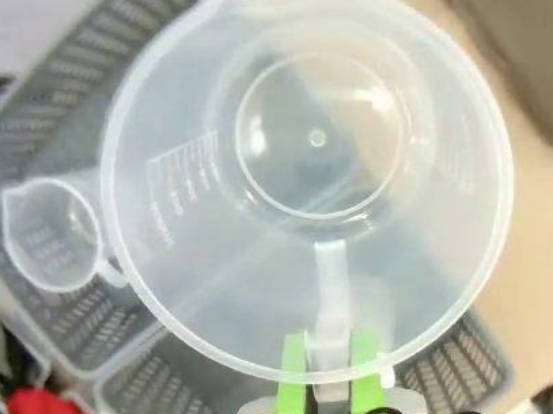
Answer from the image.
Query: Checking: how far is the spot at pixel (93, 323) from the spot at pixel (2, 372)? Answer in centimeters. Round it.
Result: 126 centimeters.
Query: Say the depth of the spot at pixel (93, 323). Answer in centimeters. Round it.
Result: 45 centimeters.
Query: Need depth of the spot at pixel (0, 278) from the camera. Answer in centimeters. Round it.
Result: 38 centimeters.
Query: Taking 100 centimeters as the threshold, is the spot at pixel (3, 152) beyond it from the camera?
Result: No.
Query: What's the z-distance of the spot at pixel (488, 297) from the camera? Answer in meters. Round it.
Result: 0.48 meters.
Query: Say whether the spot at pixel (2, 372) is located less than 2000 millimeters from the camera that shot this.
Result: Yes.
